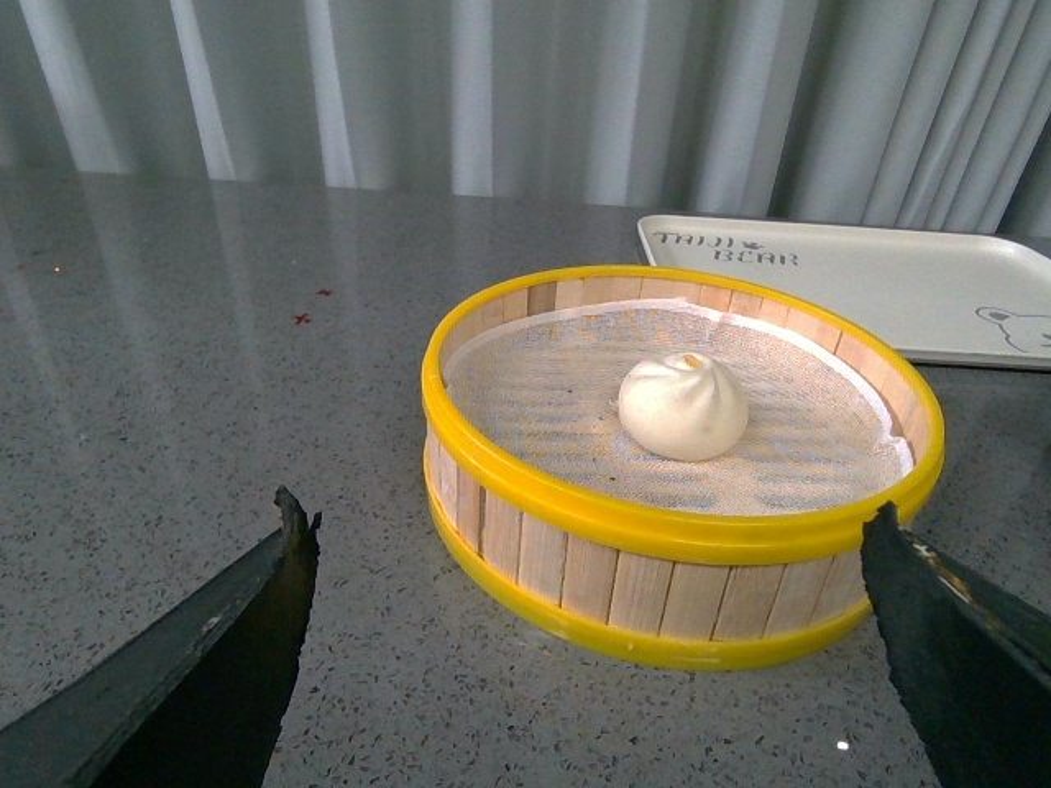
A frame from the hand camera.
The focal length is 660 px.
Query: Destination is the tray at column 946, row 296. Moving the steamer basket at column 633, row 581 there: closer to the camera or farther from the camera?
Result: farther
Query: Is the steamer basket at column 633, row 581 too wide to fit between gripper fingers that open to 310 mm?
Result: no
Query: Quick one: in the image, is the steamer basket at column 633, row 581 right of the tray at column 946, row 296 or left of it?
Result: left
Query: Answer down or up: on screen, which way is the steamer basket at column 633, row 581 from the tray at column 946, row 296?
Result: down
